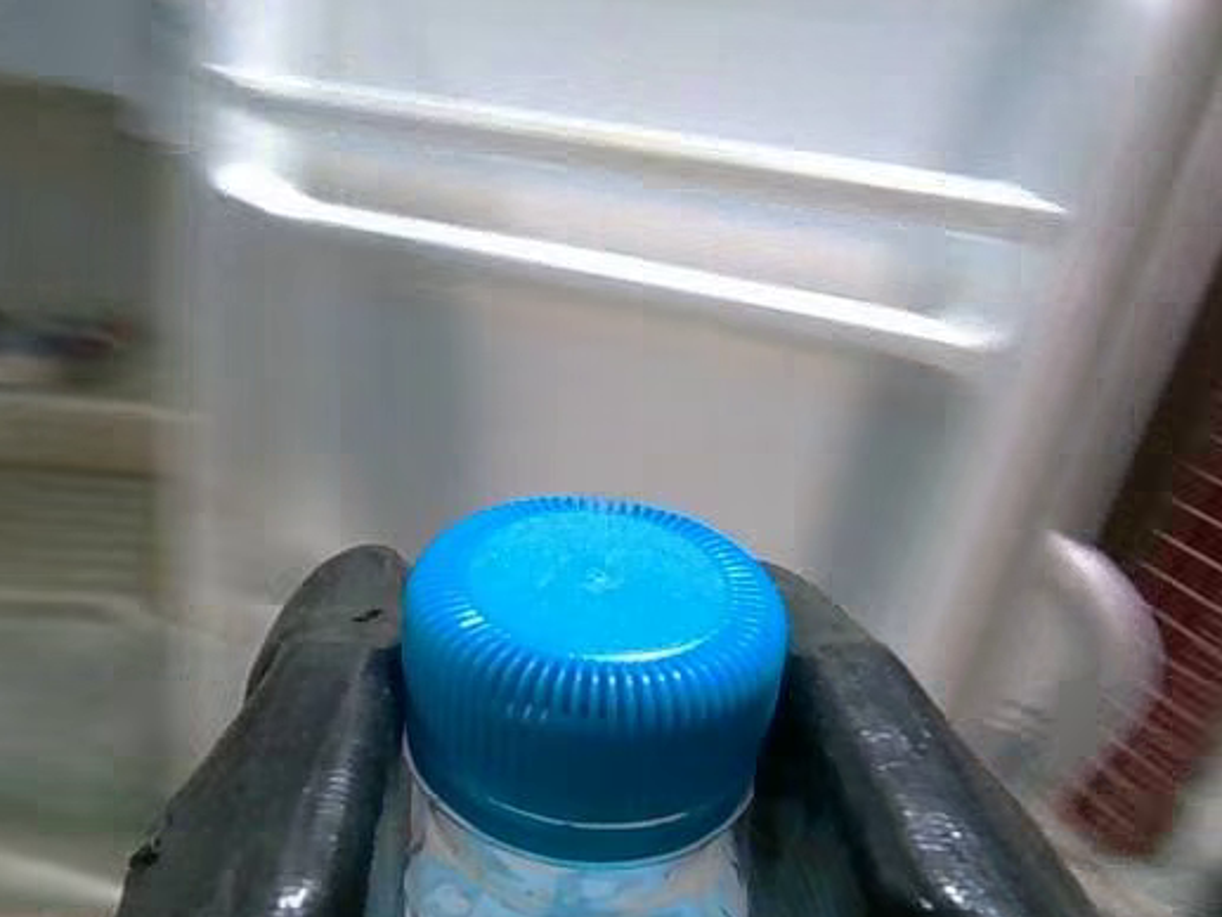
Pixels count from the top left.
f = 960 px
### For a two-finger grasp, how wide is the blue cap?
2.8 cm

### How far does the blue cap lie from the point of view of this shot?
6.8 cm

